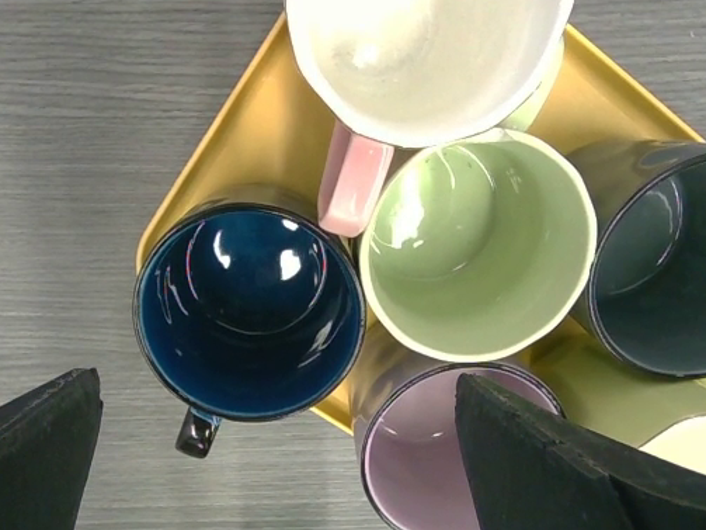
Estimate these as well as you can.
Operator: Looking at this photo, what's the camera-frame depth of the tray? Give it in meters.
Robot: approximately 0.296 m
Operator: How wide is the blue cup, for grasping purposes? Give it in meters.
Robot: approximately 0.088 m
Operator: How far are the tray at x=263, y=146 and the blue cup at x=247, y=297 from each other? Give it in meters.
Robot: approximately 0.075 m
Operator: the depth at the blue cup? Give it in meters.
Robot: approximately 0.312 m
